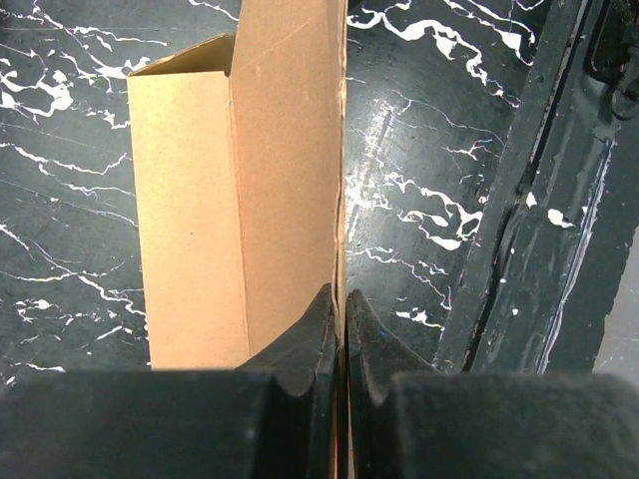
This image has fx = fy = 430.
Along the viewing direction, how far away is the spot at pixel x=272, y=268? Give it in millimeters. Somewhere near 188 mm.
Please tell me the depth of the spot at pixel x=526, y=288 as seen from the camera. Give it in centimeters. Roughly 36.3 cm.
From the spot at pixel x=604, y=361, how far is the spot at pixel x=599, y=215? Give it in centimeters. ~13.5 cm
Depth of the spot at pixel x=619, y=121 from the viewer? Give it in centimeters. Estimated at 37.0 cm.
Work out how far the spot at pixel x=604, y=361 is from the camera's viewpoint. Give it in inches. Maybe 14.8 in.
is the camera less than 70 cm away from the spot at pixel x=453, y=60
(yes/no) Yes
